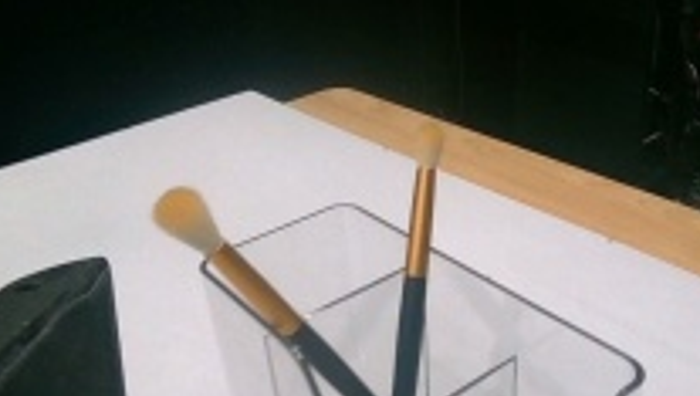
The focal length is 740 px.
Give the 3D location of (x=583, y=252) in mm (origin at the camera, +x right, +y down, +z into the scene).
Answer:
(133, 31, 413)

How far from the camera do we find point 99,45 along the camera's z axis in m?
1.228

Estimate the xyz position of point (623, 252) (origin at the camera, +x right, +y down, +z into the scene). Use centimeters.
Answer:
(15.5, 3.1, 40.8)

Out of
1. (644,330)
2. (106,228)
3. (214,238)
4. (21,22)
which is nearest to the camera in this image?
(214,238)

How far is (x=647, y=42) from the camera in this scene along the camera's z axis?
1.530 m

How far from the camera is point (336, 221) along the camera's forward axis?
26.2cm

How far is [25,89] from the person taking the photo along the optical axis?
1.169m

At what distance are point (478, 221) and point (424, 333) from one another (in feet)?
0.775

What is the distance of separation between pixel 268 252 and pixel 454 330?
68mm

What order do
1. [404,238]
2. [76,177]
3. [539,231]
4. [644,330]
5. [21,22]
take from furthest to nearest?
1. [21,22]
2. [76,177]
3. [539,231]
4. [644,330]
5. [404,238]

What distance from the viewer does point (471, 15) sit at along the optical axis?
1.579 meters

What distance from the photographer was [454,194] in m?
0.490

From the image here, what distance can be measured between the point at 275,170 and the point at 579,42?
3.975 ft

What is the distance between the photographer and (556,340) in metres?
0.198

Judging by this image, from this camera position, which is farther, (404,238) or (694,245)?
(694,245)

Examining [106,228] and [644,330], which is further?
[106,228]

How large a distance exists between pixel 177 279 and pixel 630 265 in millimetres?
253

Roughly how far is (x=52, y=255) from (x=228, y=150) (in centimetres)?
17.0

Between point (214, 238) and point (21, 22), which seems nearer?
point (214, 238)

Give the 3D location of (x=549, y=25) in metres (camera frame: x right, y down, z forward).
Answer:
(0.430, -0.369, 1.584)

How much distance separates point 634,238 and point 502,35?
119.5cm

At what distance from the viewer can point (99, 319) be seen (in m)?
0.088

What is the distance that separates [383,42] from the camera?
1627 mm
